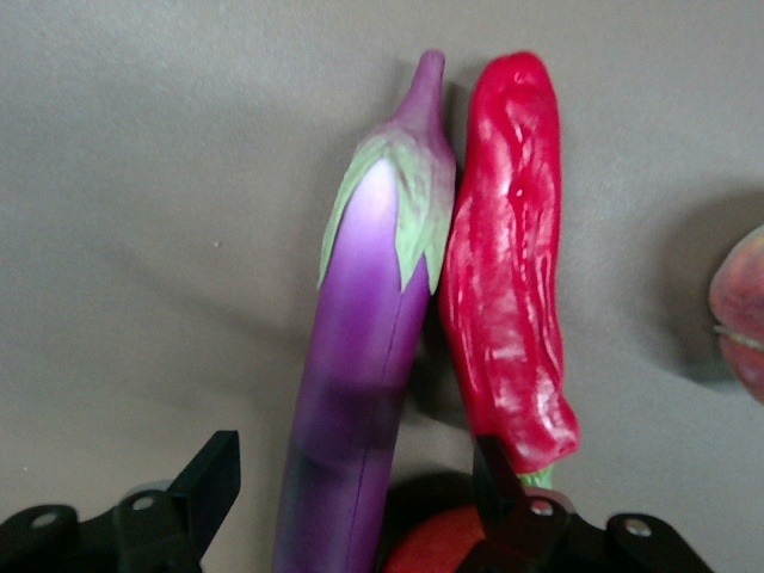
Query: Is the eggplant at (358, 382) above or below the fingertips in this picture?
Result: Above.
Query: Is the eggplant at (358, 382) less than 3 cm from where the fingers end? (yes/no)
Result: No.
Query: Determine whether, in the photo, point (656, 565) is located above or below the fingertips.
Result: Below.
